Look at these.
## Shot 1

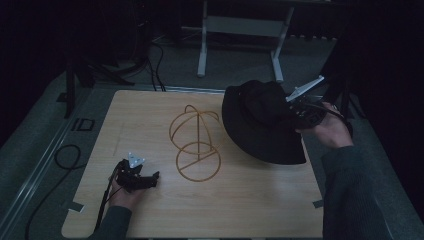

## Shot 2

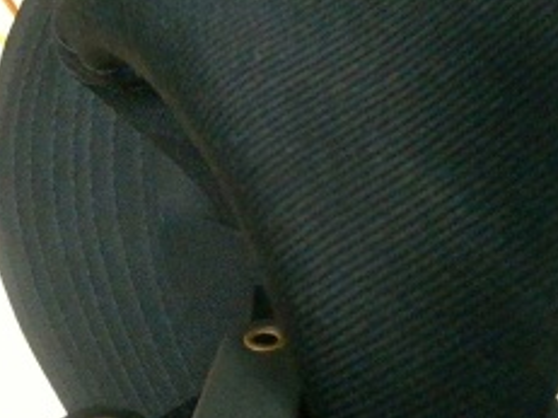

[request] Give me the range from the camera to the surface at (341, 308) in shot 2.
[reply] 62mm
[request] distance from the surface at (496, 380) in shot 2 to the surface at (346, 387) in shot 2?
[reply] 17mm
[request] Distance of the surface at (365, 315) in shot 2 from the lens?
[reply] 61mm
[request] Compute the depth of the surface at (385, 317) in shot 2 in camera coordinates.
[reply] 60mm
